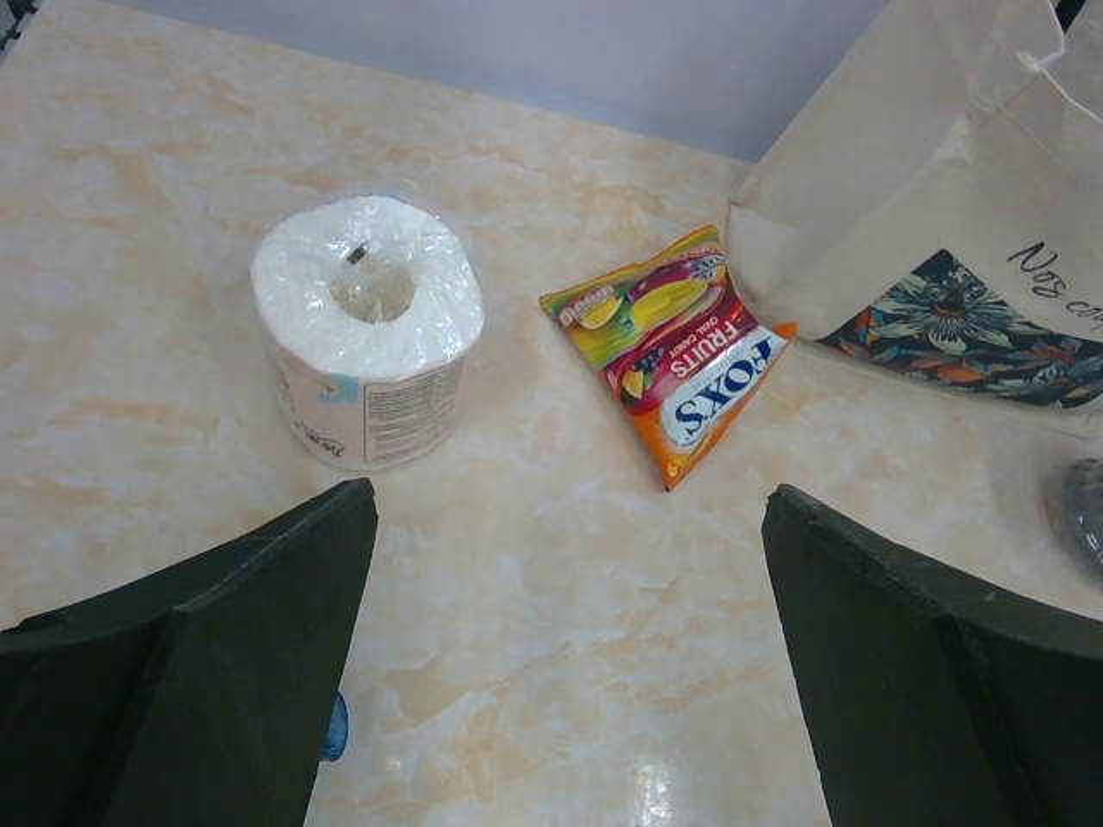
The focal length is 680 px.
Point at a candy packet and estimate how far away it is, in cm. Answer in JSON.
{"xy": [676, 354], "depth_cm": 41.3}
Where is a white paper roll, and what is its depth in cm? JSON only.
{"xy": [366, 328], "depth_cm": 30.0}
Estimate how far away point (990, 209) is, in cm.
35.6
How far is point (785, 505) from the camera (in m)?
0.13
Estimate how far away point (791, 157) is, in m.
0.49
